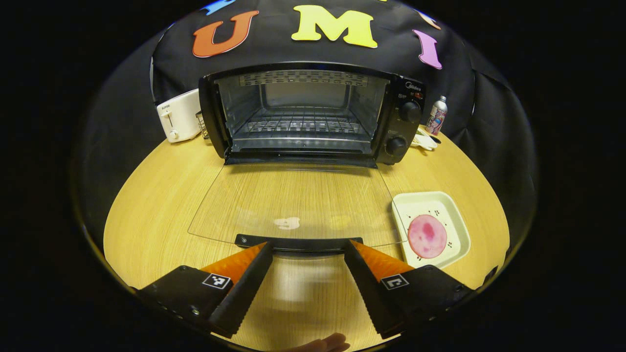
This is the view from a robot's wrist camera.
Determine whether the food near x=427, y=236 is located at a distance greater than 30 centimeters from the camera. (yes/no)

No.

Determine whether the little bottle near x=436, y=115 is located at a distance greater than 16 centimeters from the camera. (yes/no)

Yes.

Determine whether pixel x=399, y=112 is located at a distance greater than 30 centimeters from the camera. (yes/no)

No.

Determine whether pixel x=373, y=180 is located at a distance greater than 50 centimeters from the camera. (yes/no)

No.

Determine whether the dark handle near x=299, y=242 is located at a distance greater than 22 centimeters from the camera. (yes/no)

No.

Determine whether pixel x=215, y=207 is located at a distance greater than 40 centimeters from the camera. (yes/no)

No.

